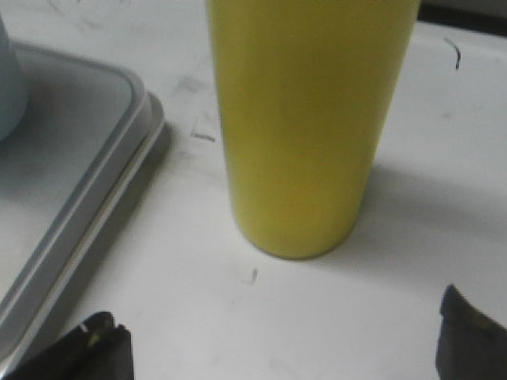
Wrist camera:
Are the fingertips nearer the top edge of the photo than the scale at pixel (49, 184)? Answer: No.
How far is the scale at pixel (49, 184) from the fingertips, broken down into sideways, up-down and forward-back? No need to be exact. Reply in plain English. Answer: The scale is 10 centimeters to the left, 1 centimeter up and 9 centimeters forward.
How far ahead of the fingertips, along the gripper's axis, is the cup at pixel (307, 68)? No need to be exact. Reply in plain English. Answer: Roughly 3 centimeters ahead of the tips.
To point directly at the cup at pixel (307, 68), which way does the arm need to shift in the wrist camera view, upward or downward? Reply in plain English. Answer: Go up.
